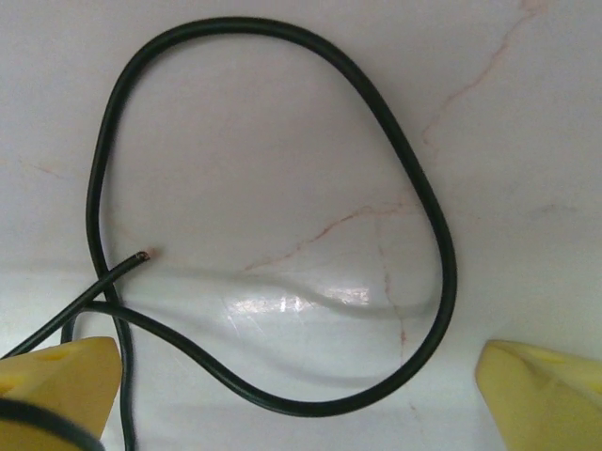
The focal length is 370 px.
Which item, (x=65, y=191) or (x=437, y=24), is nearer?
(x=437, y=24)

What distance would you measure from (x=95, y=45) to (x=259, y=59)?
0.040m

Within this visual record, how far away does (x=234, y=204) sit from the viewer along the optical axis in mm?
92

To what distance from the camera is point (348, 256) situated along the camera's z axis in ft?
0.295

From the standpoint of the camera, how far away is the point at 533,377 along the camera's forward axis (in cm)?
7.6

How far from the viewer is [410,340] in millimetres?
94

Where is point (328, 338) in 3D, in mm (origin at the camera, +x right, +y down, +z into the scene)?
(8, 30, 99)

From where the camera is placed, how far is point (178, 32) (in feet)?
0.260

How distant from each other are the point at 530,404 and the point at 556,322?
20 mm

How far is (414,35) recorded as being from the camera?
7.1 cm

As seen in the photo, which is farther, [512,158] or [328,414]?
[328,414]

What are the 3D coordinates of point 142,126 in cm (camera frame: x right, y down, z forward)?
(-3.8, -2.4, 9.0)

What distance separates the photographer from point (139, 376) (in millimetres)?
121

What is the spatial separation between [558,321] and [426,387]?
36mm

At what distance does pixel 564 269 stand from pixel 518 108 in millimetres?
37

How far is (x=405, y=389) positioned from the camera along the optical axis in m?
0.100

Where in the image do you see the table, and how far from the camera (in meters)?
(283, 141), 0.084 meters
